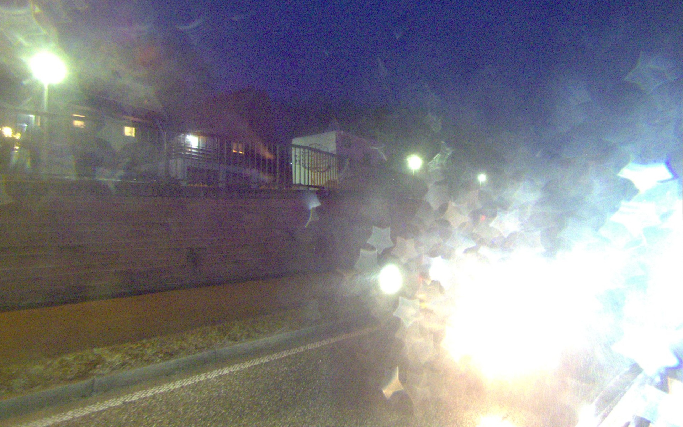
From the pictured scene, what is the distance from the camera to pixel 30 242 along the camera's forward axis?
5009 millimetres

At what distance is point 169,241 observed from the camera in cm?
619

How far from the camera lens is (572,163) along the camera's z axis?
2472cm

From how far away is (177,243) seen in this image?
6.26 meters

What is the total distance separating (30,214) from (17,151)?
14122mm

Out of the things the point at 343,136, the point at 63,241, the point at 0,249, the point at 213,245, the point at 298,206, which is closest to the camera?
the point at 0,249

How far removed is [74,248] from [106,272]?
57 cm

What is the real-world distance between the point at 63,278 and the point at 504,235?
6.61 meters

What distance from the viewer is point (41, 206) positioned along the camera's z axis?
5112 mm

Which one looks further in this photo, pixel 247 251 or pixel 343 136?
pixel 343 136

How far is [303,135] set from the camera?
47.8ft

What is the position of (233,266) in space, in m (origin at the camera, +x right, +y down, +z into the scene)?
(-2.01, 1.07, 6.90)

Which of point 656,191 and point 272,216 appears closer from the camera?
point 272,216

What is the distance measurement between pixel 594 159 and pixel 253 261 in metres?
25.6

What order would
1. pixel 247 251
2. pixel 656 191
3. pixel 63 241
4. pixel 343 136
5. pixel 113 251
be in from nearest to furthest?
pixel 63 241 < pixel 113 251 < pixel 247 251 < pixel 343 136 < pixel 656 191

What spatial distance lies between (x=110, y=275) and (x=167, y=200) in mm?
1437

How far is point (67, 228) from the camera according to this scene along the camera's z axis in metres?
5.29

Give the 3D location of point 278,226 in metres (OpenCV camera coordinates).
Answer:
(-1.25, 0.36, 7.55)

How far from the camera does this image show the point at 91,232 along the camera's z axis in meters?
5.48

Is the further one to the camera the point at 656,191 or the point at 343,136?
the point at 656,191

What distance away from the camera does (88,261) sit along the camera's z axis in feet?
17.8

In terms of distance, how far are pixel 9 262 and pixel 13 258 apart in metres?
0.06

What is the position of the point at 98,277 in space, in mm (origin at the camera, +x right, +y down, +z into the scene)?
(-3723, 1016, 5502)
